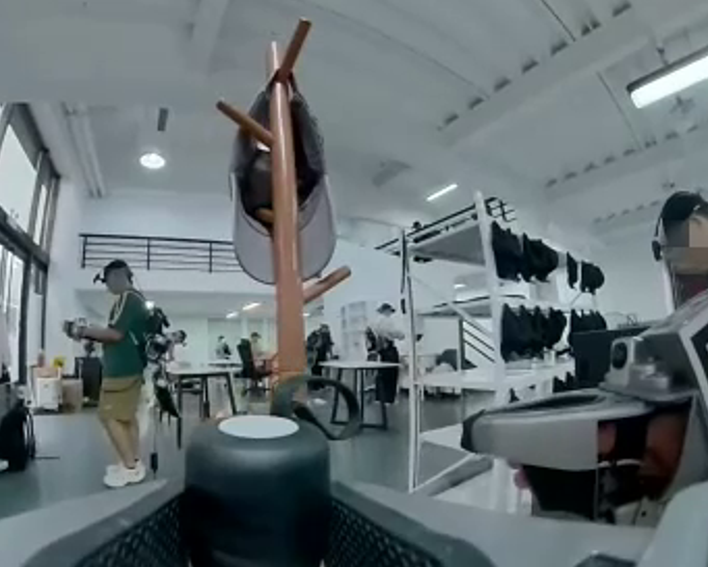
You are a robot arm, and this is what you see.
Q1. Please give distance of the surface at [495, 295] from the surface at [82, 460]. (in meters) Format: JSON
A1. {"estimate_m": 3.168}

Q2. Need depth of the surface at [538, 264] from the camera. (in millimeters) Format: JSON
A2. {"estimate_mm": 1851}

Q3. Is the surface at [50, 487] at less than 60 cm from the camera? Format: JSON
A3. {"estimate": false}

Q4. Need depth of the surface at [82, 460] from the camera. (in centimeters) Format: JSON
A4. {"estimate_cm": 164.9}

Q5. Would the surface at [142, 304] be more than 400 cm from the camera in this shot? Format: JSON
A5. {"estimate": false}

